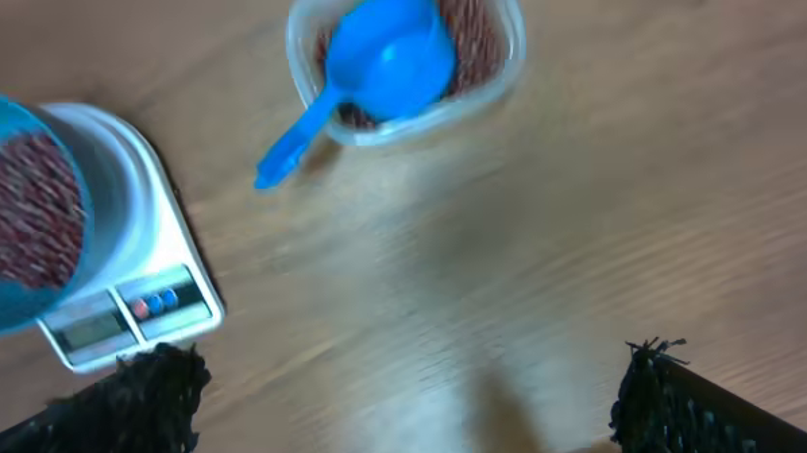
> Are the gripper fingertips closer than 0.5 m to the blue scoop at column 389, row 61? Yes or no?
yes
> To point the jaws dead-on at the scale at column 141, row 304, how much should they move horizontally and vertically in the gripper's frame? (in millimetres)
left by 241 mm / down by 159 mm
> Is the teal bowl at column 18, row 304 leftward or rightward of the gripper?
left
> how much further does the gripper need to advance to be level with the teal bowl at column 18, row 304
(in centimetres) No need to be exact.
approximately 19 cm
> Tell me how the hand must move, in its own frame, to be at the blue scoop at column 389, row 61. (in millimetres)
left by 18 mm / up by 43 mm / forward by 231 mm
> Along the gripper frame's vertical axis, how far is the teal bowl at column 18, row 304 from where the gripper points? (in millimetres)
down by 124 mm
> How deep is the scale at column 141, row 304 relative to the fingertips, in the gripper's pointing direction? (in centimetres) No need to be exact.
approximately 24 cm
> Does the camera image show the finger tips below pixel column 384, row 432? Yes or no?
no
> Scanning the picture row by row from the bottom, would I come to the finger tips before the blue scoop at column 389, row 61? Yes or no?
yes
